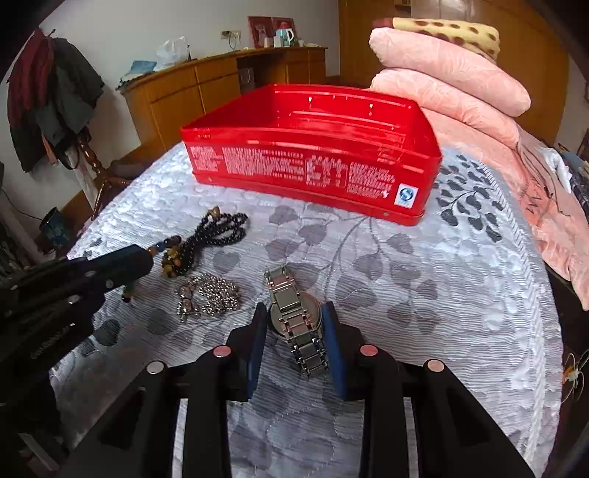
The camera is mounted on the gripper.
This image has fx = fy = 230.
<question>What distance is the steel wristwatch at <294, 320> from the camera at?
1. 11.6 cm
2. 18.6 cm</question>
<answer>1.</answer>
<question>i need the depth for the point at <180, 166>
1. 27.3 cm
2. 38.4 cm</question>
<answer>1.</answer>
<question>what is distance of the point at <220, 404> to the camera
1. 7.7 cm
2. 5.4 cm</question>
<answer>2.</answer>
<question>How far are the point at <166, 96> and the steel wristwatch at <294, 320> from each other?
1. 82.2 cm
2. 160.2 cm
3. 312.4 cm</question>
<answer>2.</answer>
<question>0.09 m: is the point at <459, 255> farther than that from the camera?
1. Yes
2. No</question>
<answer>1.</answer>
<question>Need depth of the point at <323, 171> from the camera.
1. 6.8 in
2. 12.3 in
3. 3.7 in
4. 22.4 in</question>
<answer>1.</answer>
